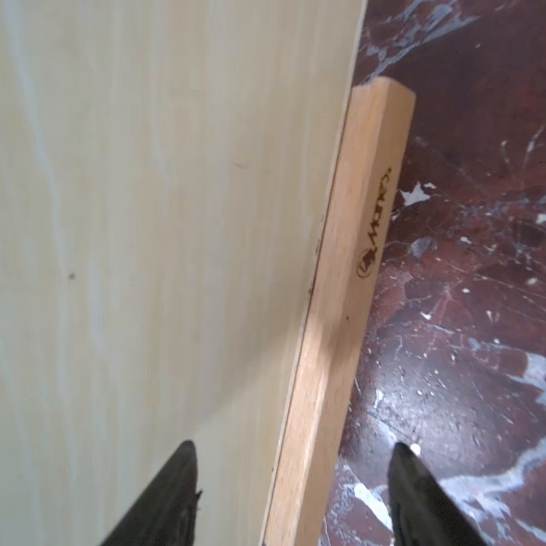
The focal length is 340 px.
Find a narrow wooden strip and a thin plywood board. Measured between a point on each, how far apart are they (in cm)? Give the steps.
Narrow wooden strip: at (382, 101), depth: about 10.8 cm
Thin plywood board: at (82, 124), depth: about 7.6 cm
Difference across the image: about 7.9 cm
Depth difference = 10.8 - 7.6 = 3.2 cm
Distance = sqrt(difference across the image^2 + depth difference^2) = sqrt(7.9^2 + 3.2^2) = 8.5 cm
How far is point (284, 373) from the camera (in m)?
0.139
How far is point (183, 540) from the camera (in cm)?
8.2
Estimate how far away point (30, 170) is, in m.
0.073
